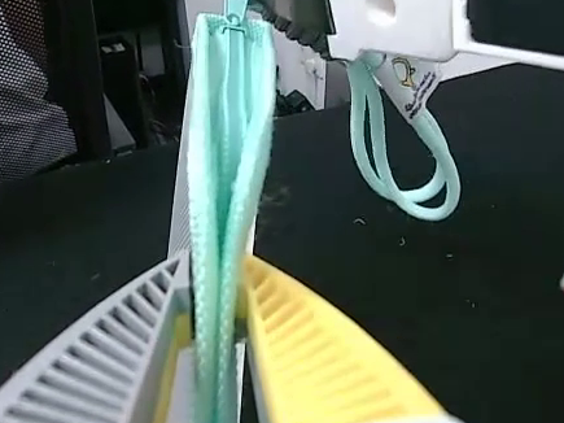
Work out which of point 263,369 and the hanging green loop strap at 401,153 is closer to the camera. point 263,369
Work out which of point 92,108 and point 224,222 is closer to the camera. point 224,222
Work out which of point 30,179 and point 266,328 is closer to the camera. point 266,328
